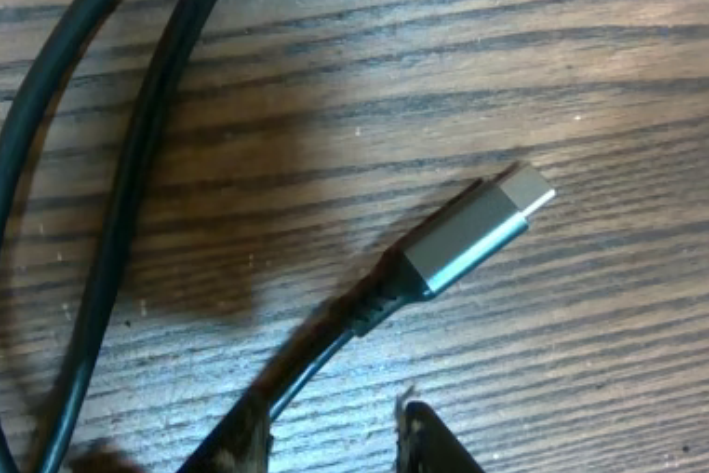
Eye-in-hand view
Seen from the gripper's frame, the fingertips reach the small silver connector near (471,229) by moving 23 millimeters right, 23 millimeters up and 23 millimeters forward.
